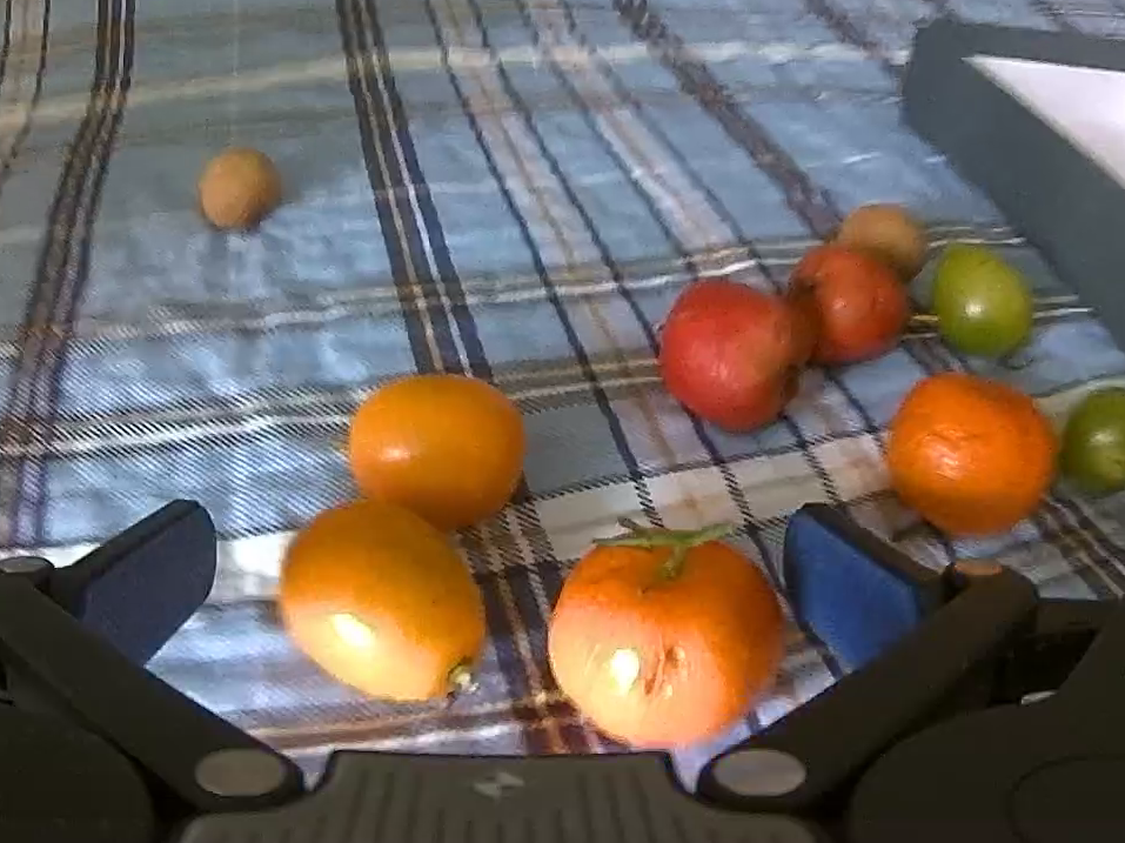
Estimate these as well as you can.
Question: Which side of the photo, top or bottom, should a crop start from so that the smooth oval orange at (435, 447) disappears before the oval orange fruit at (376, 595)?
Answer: top

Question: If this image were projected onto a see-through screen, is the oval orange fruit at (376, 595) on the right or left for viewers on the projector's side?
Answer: left

